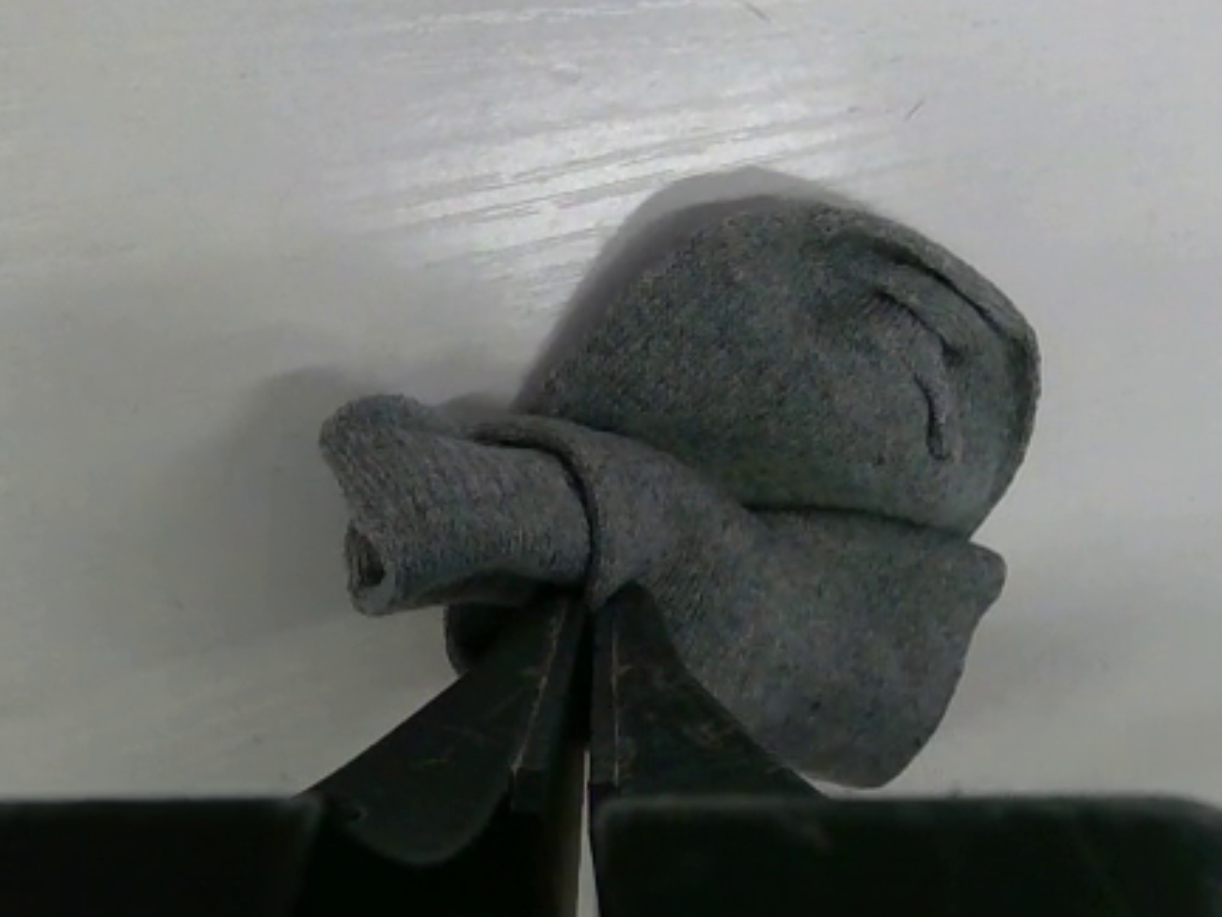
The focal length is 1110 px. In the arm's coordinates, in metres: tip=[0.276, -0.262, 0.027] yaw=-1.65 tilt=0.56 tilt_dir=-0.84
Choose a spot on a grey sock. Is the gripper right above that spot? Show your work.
Grey sock: at (783, 433)
Going straight down, the gripper lands at: (551, 538)
Gap right in the image ≈ 0.030 m
Gap up in the image ≈ 0.018 m
Image right, in the arm's axes = (cos(yaw), sin(yaw)) = (cos(-1.65), sin(-1.65)) = (-0.079, -0.997)
Image up, in the arm's axes = (-sin(yaw), cos(yaw)) = (0.997, -0.079)
Move = gap right × image right + gap up × image up = 0.030 × (-0.079, -0.997) + 0.018 × (0.997, -0.079) = (0.016, -0.031) m
Goal = tip + move = (0.276, -0.262) + (0.016, -0.031) = (0.292, -0.293) m
Distance to move = √(0.016² + (-0.031)²) = 0.035 m
Lined up (within 0.02 m)? 0.035 ≥ 0.02, so no
